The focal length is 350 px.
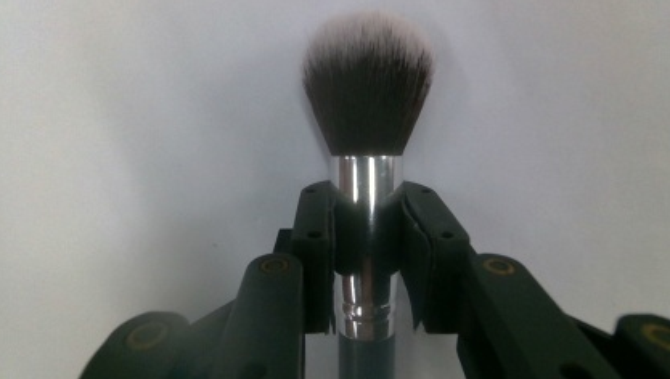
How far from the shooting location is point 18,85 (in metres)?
0.110

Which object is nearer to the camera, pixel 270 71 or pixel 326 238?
pixel 326 238

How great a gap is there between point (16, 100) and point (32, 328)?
3.01 inches

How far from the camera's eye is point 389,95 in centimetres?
7.0

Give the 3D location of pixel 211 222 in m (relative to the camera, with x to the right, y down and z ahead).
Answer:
(-0.040, 0.011, 0.112)

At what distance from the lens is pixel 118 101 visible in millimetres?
110

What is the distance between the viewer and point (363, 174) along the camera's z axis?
0.249 feet

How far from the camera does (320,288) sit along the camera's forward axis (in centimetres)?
7.0

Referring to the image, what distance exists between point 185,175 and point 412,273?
0.077 m

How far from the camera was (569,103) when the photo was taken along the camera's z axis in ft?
0.346

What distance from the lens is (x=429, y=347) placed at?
0.114 m

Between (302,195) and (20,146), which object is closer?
(302,195)

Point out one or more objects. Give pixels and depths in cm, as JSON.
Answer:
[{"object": "makeup brush", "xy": [367, 93], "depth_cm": 7.0}]

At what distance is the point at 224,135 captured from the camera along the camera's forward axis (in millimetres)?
110

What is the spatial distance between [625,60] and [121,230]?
166mm

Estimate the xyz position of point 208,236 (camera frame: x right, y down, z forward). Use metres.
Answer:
(-0.041, 0.015, 0.113)
